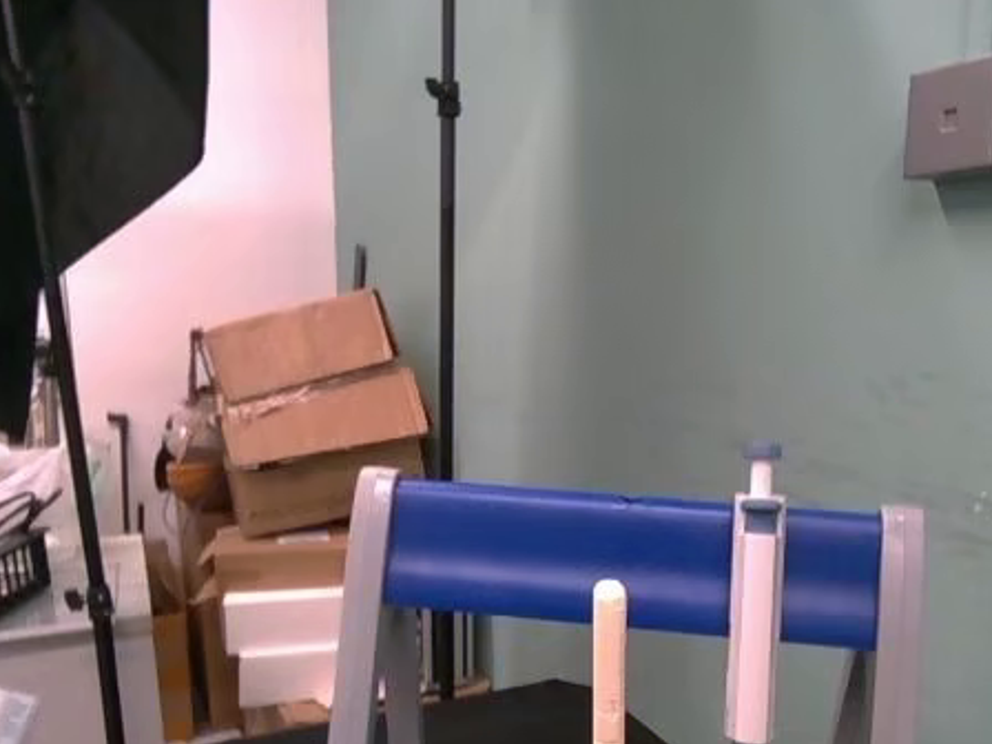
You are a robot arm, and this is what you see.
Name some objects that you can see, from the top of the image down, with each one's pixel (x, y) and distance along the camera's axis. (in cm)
cardboard box: [315, 395]; 171.7 cm
cardboard box: [195, 528]; 209.3 cm
cardboard box: [231, 561]; 167.1 cm
cardboard box: [167, 594]; 225.3 cm
white box: [286, 618]; 166.8 cm
white box: [280, 676]; 165.4 cm

